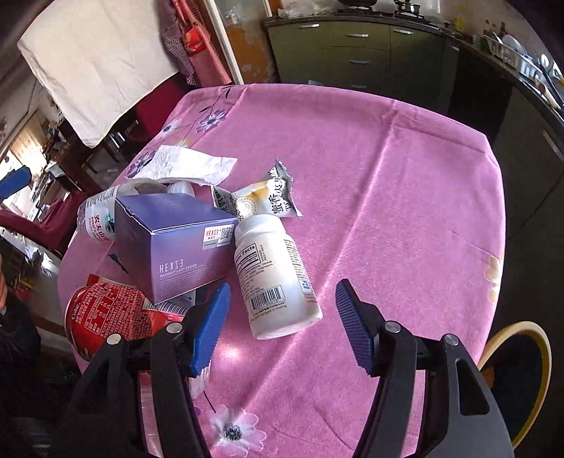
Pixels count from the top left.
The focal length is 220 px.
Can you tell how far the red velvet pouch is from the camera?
no red velvet pouch in this image

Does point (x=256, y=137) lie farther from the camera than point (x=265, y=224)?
yes

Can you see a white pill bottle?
yes

